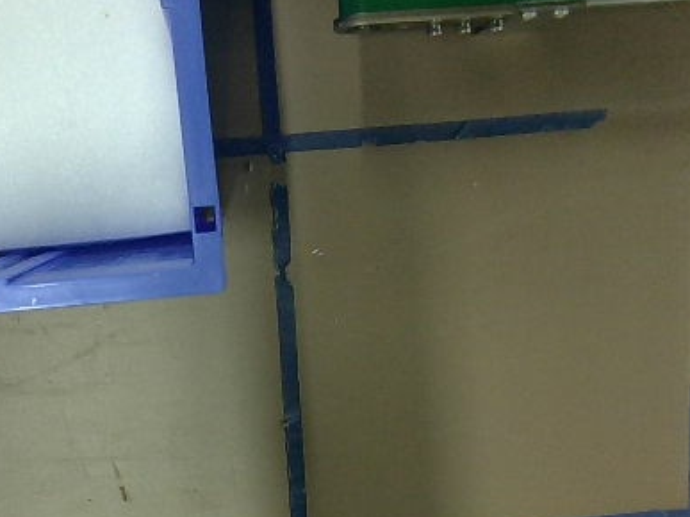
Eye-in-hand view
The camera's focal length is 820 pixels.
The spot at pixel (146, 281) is 13.6 centimeters above the table.
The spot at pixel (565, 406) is 0.0 centimeters above the table.
